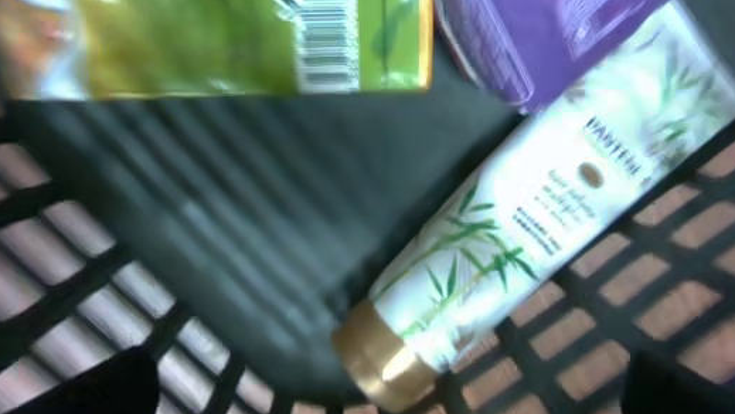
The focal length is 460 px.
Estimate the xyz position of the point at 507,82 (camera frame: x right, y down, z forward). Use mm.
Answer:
(48, -42, 155)

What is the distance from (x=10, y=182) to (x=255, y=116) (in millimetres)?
95

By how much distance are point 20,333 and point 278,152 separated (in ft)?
0.39

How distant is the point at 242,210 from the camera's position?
22.3cm

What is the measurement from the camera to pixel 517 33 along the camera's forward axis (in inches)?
5.62

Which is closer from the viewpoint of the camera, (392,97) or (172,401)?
(172,401)

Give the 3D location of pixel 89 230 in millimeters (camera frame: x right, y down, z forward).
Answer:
(-121, 10, 203)

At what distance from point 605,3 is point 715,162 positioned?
128 millimetres

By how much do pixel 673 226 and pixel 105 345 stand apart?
0.25 meters

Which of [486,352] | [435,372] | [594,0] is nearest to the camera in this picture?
[594,0]

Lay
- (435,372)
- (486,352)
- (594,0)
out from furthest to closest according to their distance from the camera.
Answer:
(486,352), (435,372), (594,0)

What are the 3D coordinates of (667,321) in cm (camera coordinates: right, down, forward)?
(12.4, 4.7, 18.4)

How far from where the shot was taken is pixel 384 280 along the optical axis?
0.22m

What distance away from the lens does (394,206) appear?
0.23 metres

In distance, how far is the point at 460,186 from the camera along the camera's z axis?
22.1cm

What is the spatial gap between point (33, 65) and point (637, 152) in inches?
9.62

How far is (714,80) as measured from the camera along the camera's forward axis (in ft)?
0.71

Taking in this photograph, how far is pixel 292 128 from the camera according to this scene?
0.703 feet

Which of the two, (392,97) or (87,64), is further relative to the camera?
(392,97)

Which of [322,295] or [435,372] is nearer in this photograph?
[435,372]

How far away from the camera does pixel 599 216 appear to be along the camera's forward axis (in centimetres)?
21.0

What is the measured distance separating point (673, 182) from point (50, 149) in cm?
28.7

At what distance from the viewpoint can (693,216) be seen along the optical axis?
207 mm
